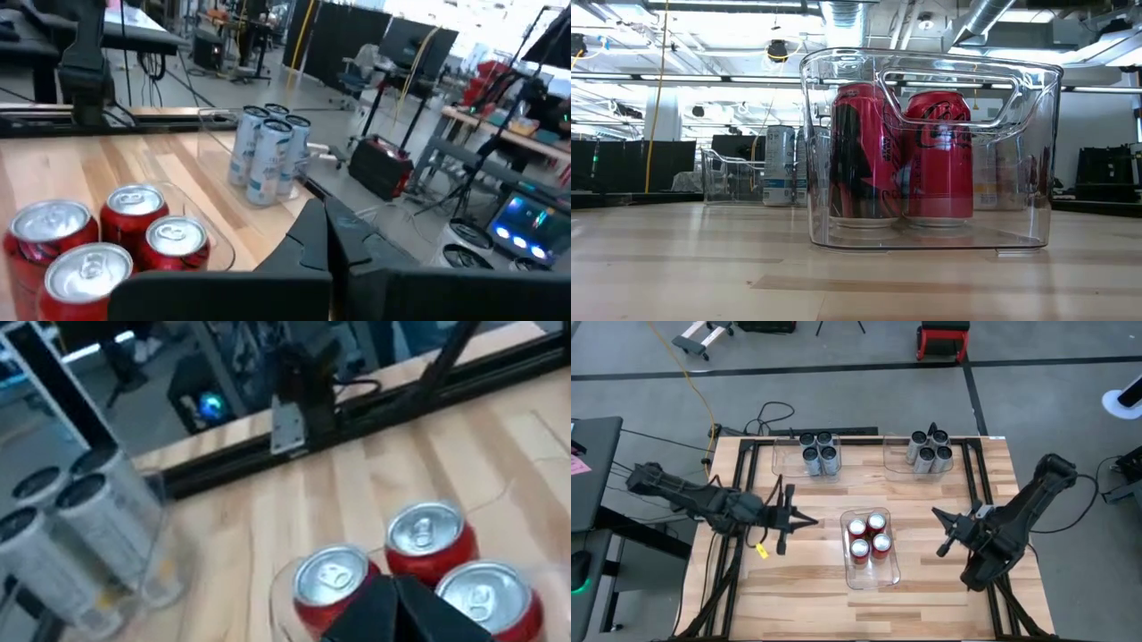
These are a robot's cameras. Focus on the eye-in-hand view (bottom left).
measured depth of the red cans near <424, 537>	33 centimetres
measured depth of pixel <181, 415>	226 centimetres
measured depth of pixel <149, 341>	414 centimetres
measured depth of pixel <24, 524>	51 centimetres
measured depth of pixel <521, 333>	76 centimetres
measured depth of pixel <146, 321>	383 centimetres
